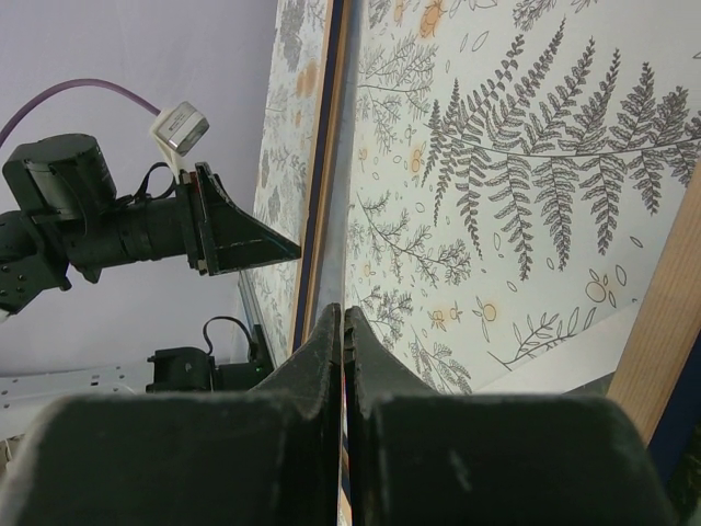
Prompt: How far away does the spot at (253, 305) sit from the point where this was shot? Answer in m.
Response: 0.724 m

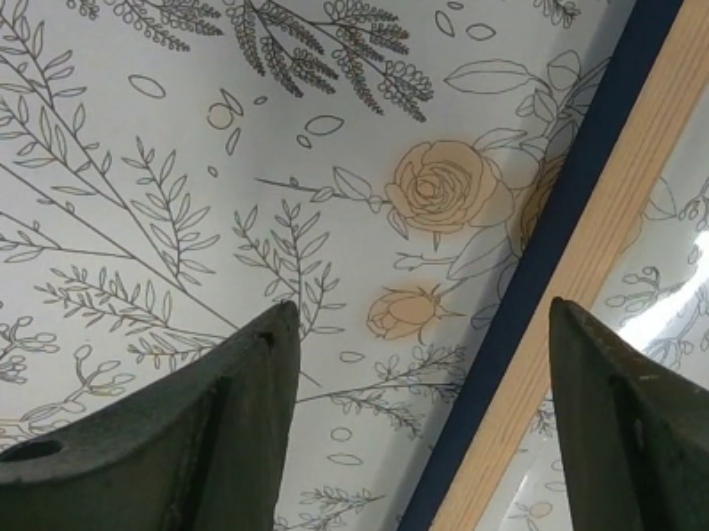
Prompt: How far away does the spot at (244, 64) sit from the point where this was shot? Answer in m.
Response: 0.155 m

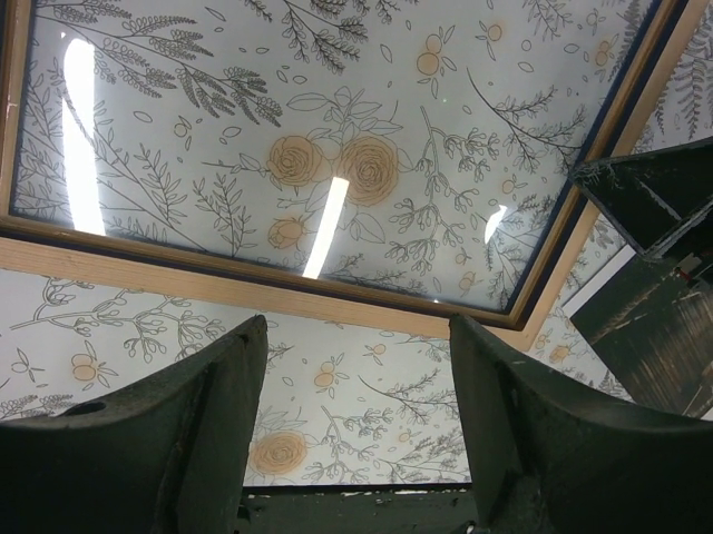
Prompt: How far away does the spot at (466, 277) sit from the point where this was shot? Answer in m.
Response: 0.297 m

